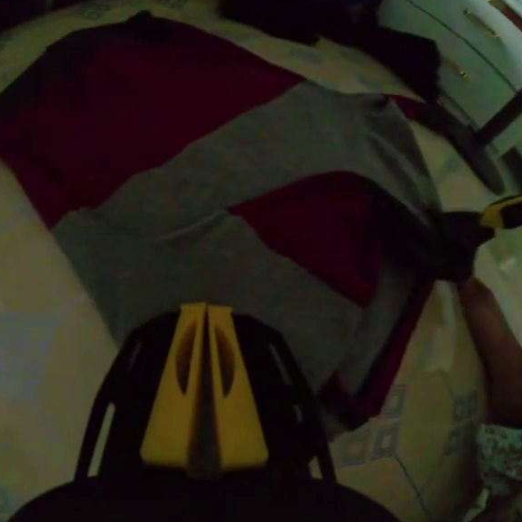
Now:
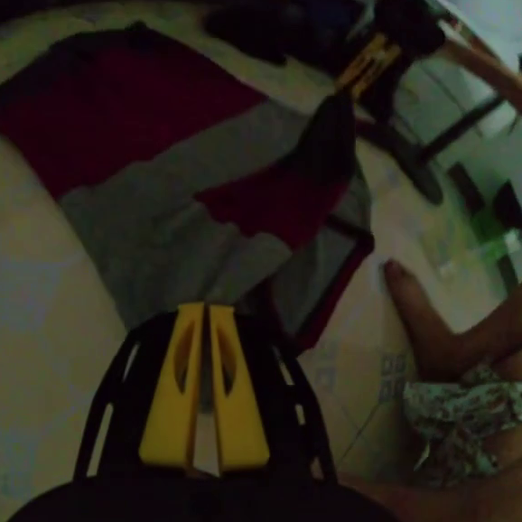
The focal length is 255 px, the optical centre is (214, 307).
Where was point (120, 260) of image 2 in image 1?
[127, 305]
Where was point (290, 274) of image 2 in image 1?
[351, 309]
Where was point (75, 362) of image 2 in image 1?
[80, 431]
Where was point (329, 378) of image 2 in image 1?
[392, 437]
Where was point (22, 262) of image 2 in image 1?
[16, 308]
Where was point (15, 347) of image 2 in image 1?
[15, 408]
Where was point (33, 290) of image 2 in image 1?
[30, 343]
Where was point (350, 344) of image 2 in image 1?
[420, 391]
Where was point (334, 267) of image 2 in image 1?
[405, 293]
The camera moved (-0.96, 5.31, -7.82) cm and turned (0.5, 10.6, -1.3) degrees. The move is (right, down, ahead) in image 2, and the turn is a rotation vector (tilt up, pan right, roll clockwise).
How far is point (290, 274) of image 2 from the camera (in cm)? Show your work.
Match in image 1: (351, 309)
Lens distortion: too large to triangulate
Depth: about 35.0 cm
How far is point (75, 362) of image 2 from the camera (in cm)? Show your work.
Match in image 1: (80, 431)
Lens distortion: too large to triangulate
Depth: about 25.4 cm
